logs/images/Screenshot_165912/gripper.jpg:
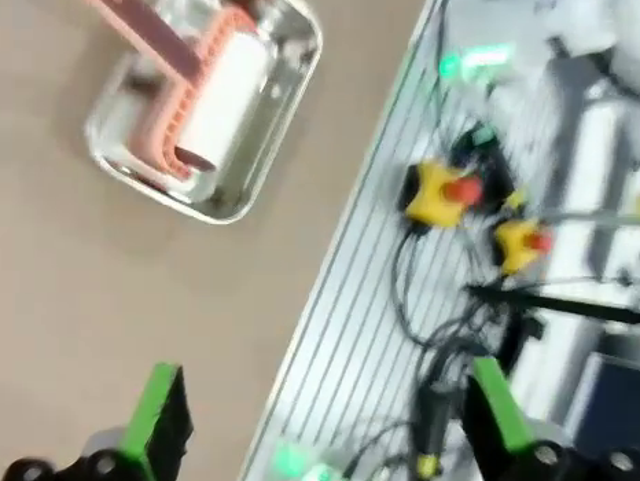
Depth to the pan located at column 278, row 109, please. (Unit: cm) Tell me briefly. Roughly 38.4 centimeters from the viewpoint.
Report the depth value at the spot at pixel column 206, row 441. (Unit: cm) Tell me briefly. It's roughly 40.7 centimeters from the lens.
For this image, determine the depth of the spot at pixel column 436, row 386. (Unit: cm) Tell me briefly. Approximately 74.6 centimeters.
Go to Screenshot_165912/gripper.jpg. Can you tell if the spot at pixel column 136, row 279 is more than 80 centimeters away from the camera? Nope.
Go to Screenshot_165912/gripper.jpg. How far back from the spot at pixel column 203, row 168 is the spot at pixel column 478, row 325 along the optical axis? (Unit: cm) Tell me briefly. Estimated 47.2 centimeters.
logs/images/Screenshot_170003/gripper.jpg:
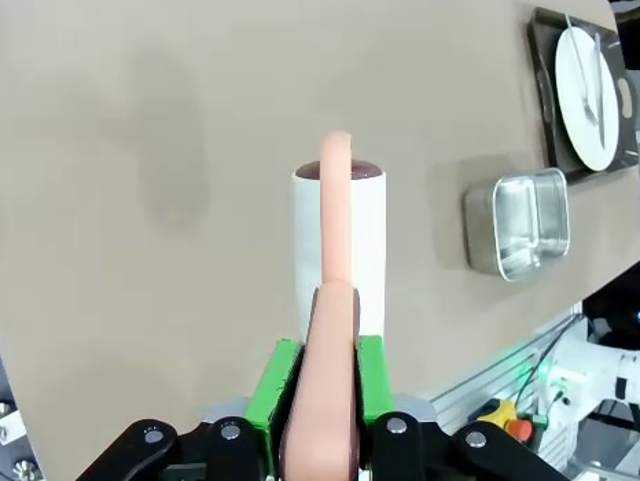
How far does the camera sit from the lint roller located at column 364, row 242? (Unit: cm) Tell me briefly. Approximately 20.5 centimeters.
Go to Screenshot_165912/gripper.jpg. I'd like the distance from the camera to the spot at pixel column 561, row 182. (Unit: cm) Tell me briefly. Somewhere near 94.2 centimeters.
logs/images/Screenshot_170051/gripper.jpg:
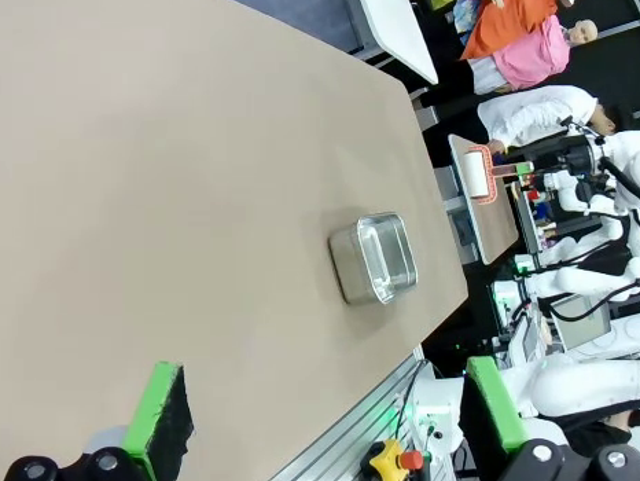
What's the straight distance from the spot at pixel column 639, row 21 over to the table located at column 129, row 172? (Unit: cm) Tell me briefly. Looks like 450.9 centimeters.
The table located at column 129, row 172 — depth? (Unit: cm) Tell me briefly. The table located at column 129, row 172 sits about 43.3 centimeters away.
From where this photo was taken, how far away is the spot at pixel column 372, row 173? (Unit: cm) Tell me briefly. It's about 91.9 centimeters away.
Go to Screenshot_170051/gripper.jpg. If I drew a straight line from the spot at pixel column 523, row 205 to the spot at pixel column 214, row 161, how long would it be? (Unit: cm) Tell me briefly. The distance is about 387.1 centimeters.
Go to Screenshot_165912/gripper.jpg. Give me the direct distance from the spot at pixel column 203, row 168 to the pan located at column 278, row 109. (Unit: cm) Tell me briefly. Somewhere around 7.8 centimeters.
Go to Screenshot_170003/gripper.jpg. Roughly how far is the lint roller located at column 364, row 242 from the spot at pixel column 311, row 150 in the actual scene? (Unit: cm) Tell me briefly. Roughly 28.6 centimeters in a straight line.
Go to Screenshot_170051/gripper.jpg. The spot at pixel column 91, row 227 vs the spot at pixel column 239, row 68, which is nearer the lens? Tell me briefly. the spot at pixel column 91, row 227
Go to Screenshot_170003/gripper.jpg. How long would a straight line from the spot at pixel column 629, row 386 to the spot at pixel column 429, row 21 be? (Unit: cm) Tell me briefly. Estimated: 80.7 centimeters.
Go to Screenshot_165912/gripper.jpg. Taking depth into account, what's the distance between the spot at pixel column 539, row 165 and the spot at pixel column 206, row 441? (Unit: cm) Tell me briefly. 81.7 centimeters or so.
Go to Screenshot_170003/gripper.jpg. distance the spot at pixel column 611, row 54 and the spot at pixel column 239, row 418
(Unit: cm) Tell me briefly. Approximately 106.2 centimeters.
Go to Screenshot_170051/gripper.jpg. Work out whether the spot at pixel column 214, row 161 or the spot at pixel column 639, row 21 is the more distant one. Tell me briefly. My answer is the spot at pixel column 639, row 21.
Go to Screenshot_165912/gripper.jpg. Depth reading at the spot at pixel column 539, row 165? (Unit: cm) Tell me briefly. Estimated at 92.8 centimeters.
